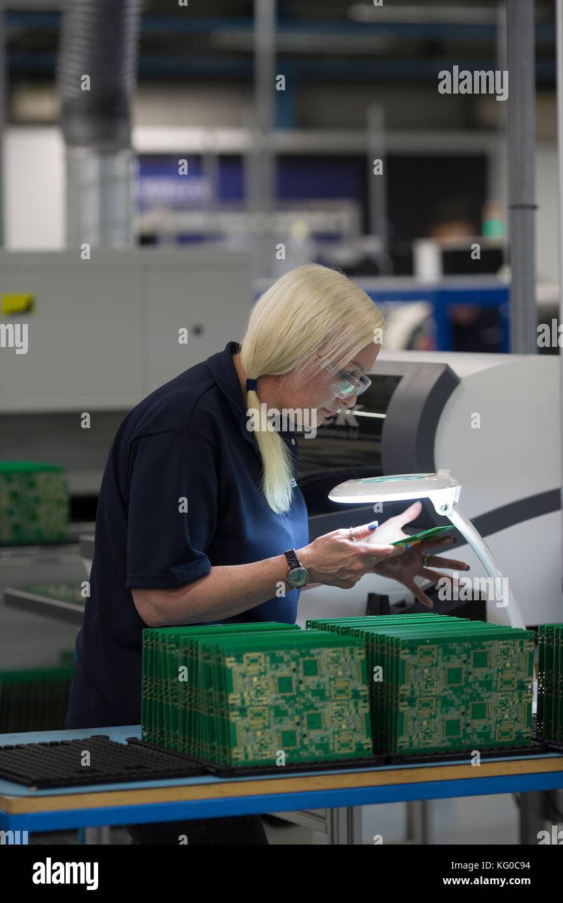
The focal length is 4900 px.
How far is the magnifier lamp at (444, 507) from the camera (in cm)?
722.7
